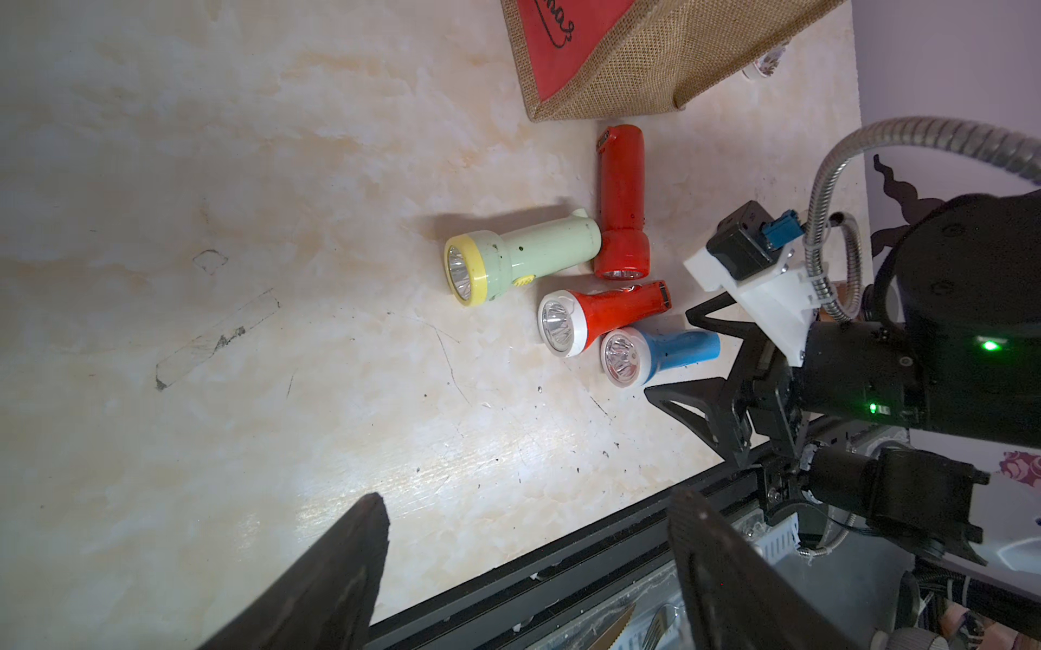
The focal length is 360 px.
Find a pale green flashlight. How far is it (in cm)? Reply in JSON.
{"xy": [528, 256], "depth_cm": 25.0}
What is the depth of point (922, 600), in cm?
56.7
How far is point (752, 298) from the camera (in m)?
0.216
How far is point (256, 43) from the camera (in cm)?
21.2
